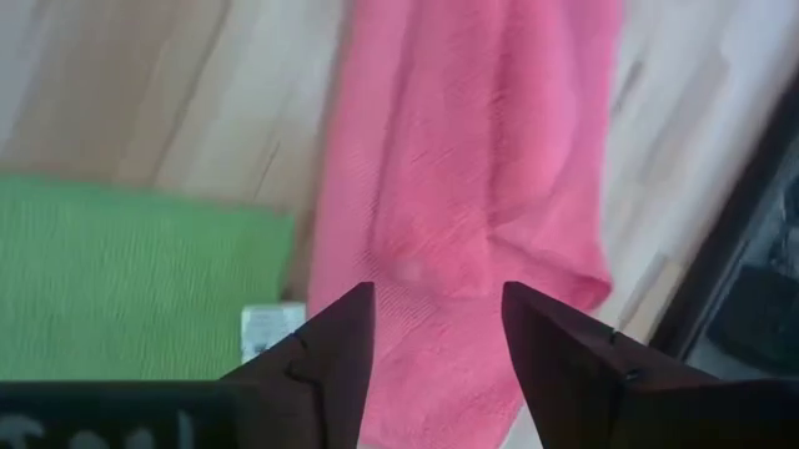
**What's the approach-axis offset to the green towel seen at [125, 275] from the fingertips?**
Around 0.7 in.

**Could you work out how far sideways the hand must move to line up with the green towel seen at [125, 275]?**
3.9 in to the left.

